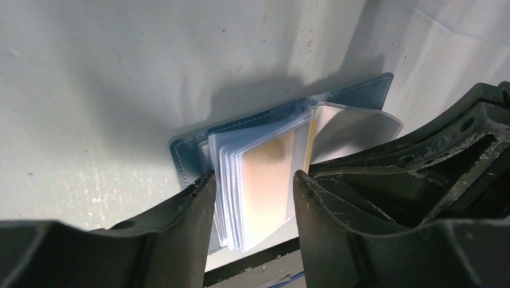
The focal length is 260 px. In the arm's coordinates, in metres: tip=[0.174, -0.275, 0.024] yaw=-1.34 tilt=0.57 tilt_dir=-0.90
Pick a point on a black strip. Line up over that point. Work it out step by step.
Black strip: pixel (234, 268)
Where the gripper would land: (254, 177)
Gap right in the picture ≈ -0.011 m
Gap up in the picture ≈ -0.126 m
Picture right, in the arm's axes = (cos(yaw), sin(yaw)) = (cos(-1.34), sin(-1.34)) = (0.229, -0.973)
Picture up, in the arm's axes = (-sin(yaw), cos(yaw)) = (0.973, 0.229)
Move = gap right × picture right + gap up × picture up = -0.011 × (0.229, -0.973) + (-0.126) × (0.973, 0.229) = (-0.125, -0.018) m
New position = tip + move = (0.174, -0.275) + (-0.125, -0.018) = (0.049, -0.293) m
Length of the move = √((-0.125)² + (-0.018)²) = 0.126 m
Already lined up (within 0.02 m)? 0.126 ≥ 0.02, so no
